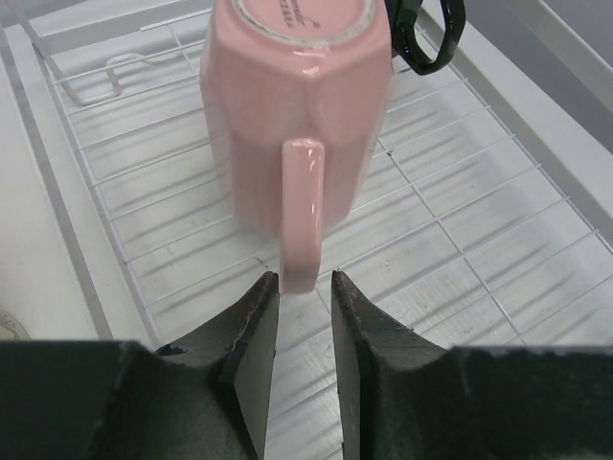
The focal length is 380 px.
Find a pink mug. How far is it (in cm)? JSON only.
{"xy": [297, 71], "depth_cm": 11.7}
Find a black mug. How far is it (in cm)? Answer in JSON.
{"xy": [400, 38], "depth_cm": 24.4}
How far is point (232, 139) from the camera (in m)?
0.143
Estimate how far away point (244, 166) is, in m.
0.151
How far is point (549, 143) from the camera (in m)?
0.305
